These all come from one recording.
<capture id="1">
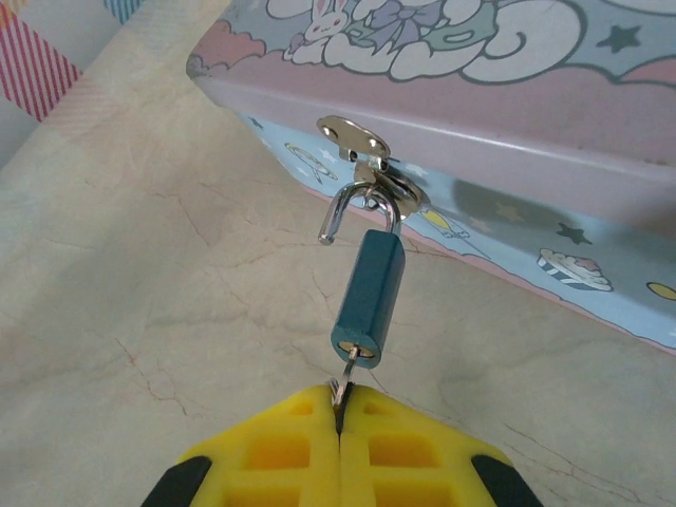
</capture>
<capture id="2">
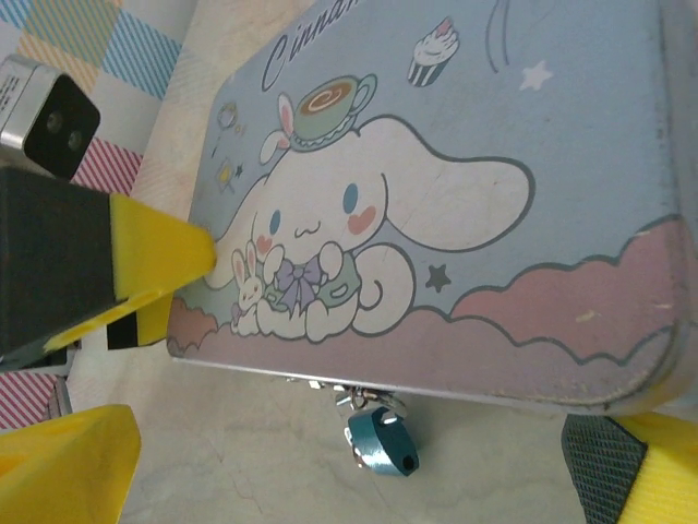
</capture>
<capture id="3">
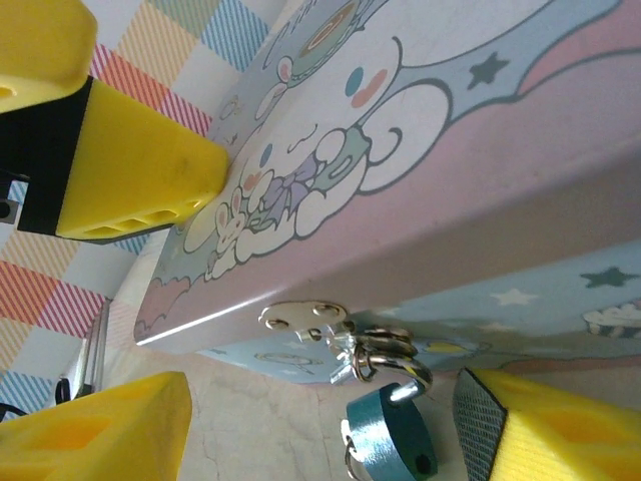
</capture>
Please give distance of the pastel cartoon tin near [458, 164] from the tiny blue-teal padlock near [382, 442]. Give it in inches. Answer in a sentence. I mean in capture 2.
Measured point to point, the pastel cartoon tin near [458, 164] and the tiny blue-teal padlock near [382, 442] are 4 inches apart.
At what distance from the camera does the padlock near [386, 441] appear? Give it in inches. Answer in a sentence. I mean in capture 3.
Along the camera's viewing axis, the padlock near [386, 441] is 4 inches out.
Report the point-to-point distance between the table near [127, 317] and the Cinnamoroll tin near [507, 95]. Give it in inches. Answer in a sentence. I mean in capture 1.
Going straight from the table near [127, 317] to the Cinnamoroll tin near [507, 95] covers 8 inches.
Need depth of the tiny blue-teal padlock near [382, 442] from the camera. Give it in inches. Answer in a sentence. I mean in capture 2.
The picture puts the tiny blue-teal padlock near [382, 442] at a depth of 6 inches.
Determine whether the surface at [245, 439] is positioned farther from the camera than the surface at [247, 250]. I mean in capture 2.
Yes
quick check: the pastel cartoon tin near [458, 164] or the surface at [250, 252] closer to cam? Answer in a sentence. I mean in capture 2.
Between the pastel cartoon tin near [458, 164] and the surface at [250, 252], the one more in the foreground is the pastel cartoon tin near [458, 164].
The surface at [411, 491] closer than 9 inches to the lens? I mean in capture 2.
Yes
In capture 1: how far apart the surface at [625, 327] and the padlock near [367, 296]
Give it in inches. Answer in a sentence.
The surface at [625, 327] and the padlock near [367, 296] sit about 3 inches from each other.
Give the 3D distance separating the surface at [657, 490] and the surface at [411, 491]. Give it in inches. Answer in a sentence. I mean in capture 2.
The vector from the surface at [657, 490] to the surface at [411, 491] has a length of 4 inches.
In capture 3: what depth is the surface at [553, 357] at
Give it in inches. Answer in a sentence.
The z-distance from the camera to the surface at [553, 357] is 4 inches.
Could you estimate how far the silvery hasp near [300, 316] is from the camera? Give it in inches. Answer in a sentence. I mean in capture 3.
The silvery hasp near [300, 316] lies at roughly 3 inches from the camera.
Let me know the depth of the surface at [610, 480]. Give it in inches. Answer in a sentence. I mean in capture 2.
Along the camera's viewing axis, the surface at [610, 480] is 3 inches out.
